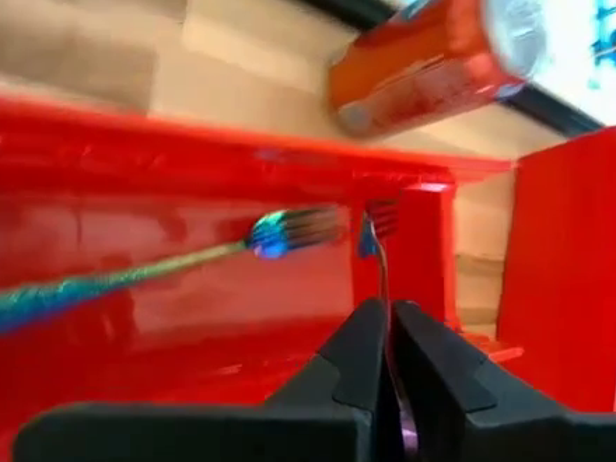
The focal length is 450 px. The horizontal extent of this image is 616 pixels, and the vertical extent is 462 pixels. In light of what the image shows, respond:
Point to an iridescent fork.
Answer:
(377,237)

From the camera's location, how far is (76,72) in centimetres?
22.2

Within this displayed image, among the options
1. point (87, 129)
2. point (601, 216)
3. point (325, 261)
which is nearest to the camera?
point (87, 129)

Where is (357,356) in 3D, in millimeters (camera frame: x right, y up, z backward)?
(8, -20, -73)

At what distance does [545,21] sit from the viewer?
0.23 m

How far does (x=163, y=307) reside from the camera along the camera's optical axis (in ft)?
0.77

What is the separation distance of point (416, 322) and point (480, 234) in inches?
12.13

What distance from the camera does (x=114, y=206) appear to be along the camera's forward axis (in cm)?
22.6

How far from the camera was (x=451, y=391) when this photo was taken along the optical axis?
0.06 m

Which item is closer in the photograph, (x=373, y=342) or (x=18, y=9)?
(x=373, y=342)

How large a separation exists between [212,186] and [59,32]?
0.324 feet

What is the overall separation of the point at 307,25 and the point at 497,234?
23.1cm

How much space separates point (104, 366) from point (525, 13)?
26.5 centimetres

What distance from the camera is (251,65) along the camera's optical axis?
270mm

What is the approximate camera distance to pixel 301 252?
11.02 inches

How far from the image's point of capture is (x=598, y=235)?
333 mm

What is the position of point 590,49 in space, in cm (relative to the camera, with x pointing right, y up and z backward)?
(163.9, 105.4, -253.5)
